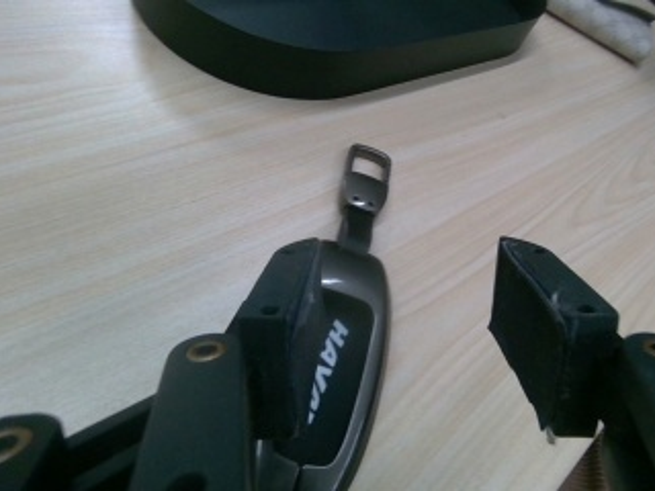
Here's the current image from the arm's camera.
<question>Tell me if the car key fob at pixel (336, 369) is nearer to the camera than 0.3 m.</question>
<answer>Yes.</answer>
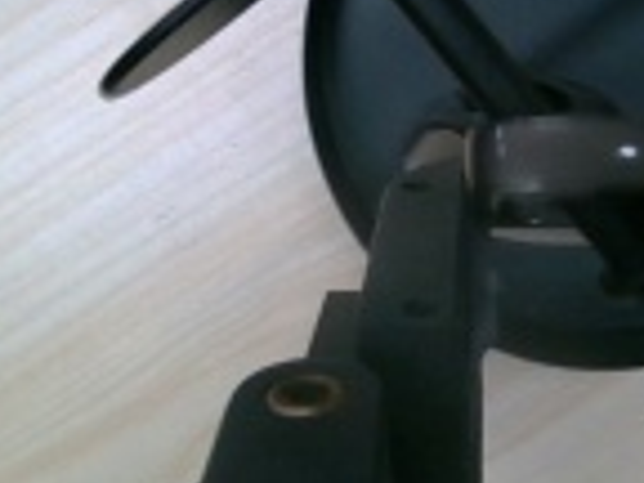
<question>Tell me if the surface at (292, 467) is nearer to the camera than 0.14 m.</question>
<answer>Yes.</answer>
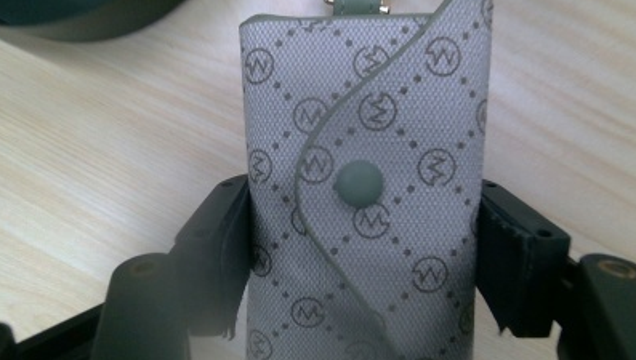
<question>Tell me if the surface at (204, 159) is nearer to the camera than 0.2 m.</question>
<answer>Yes.</answer>
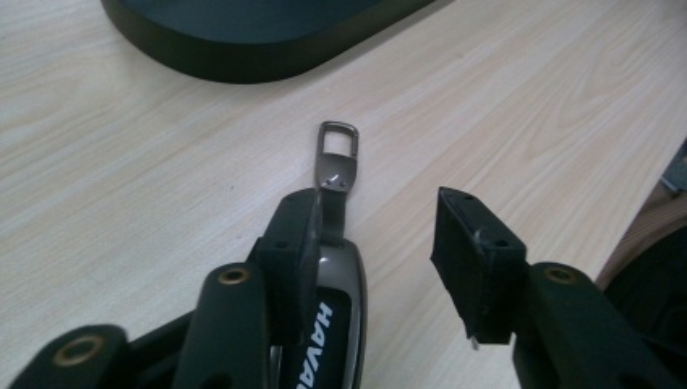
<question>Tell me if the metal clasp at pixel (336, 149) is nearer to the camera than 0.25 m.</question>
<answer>Yes.</answer>
